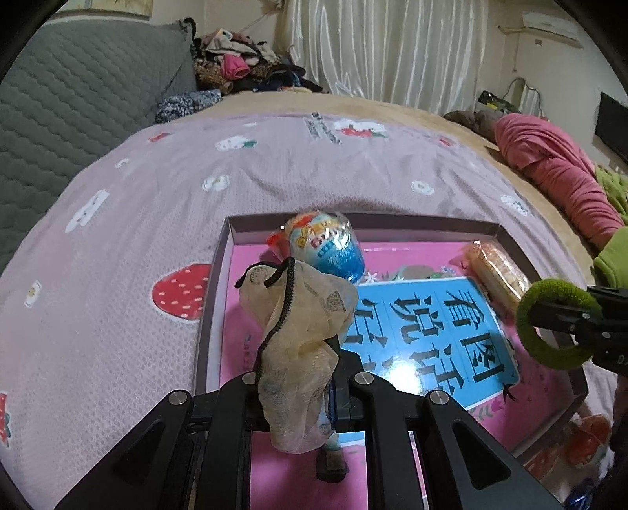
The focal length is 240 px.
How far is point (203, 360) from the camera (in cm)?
11.8
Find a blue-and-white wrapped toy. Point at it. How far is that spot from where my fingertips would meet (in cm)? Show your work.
Where the fingertips would meet: at (309, 332), depth ≈ 13.1 cm
Blue-and-white wrapped toy: at (330, 243), depth ≈ 15.3 cm
Ahead = object depth - fingertip depth = 15.3 - 13.1 = 2.2 cm
Right of the fingertips ≈ 1.3 cm
Down from the fingertips ≈ -5.1 cm
Straight-line distance = sqrt(ahead^2 + right^2 + down^2) = sqrt(2.2^2 + 1.3^2 + (-5.1)^2) = 5.7 cm
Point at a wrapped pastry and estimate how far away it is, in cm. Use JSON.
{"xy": [497, 273], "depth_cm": 17.4}
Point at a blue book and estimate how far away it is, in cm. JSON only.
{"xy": [440, 330], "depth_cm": 16.2}
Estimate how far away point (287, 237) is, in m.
0.17
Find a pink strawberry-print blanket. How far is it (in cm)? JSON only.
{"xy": [157, 220], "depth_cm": 22.0}
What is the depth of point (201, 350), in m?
0.12
